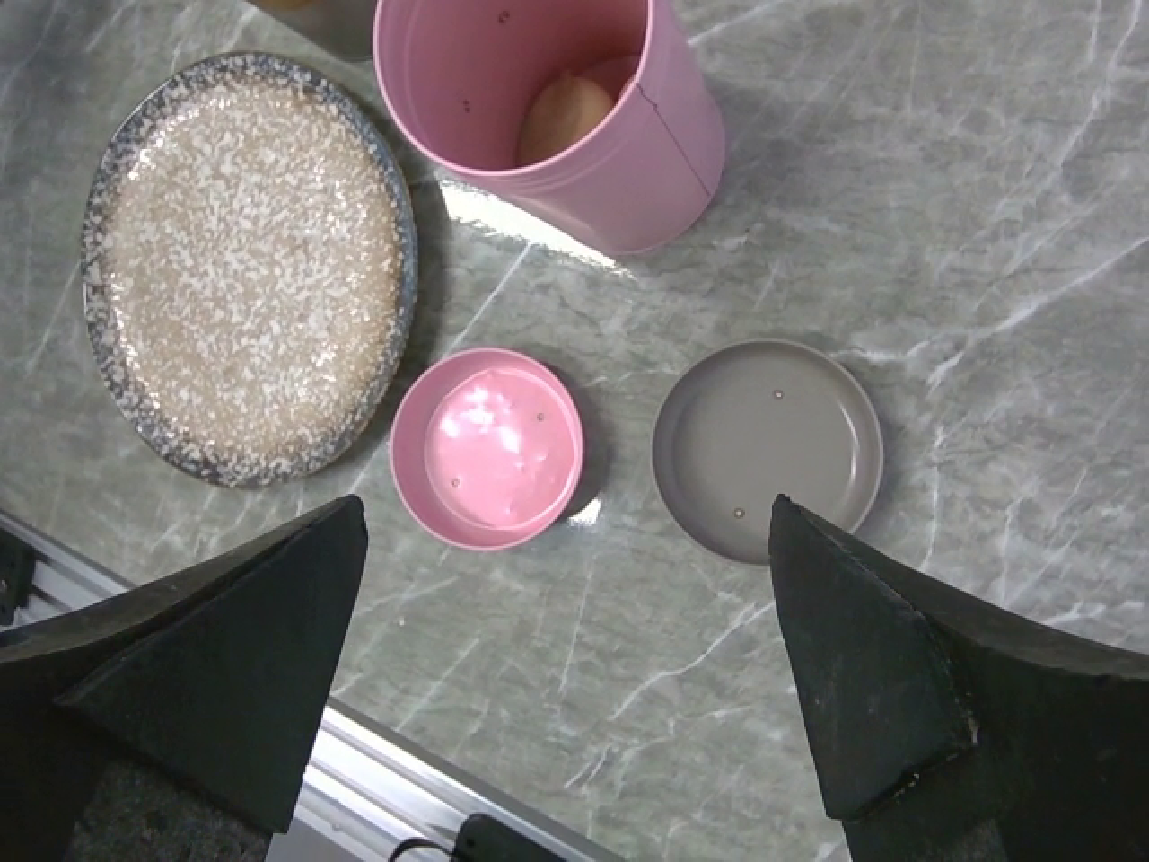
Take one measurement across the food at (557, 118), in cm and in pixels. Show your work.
Actual size ≈ 5.4 cm
Edges: (517, 159), (594, 83)
Apparent size = √((594 - 517)² + (159 - 83)²) = 108 px
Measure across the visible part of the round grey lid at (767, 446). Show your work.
Actual size ≈ 11.0 cm
Edges: (659, 489), (871, 407)
Apparent size = √((871 - 659)² + (489 - 407)²) = 227 px
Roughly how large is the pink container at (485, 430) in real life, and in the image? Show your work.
Actual size ≈ 11.2 cm
Edges: (486, 349), (486, 548)
Apparent size = 548 - 349 = 199 px
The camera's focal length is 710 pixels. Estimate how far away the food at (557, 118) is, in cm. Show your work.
Depth = focal length · actual size / apparent size = 710 · 5.4 / 108 = 35.5 cm
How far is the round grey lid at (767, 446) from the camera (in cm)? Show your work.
Depth = focal length · actual size / apparent size = 710 · 11.0 / 227 = 34.4 cm
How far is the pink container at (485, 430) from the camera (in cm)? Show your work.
Depth = focal length · actual size / apparent size = 710 · 11.2 / 199 = 40.0 cm
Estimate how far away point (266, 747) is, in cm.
10.5
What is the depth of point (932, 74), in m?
0.336
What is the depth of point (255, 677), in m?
0.102
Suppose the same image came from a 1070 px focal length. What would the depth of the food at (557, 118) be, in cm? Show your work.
Depth = focal length · actual size / apparent size = 1070 · 5.4 / 108 = 53.5 cm
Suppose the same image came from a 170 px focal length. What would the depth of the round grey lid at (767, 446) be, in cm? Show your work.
Depth = focal length · actual size / apparent size = 170 · 11.0 / 227 = 8.2 cm
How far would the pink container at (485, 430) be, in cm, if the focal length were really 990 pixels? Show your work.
Depth = focal length · actual size / apparent size = 990 · 11.2 / 199 = 55.7 cm
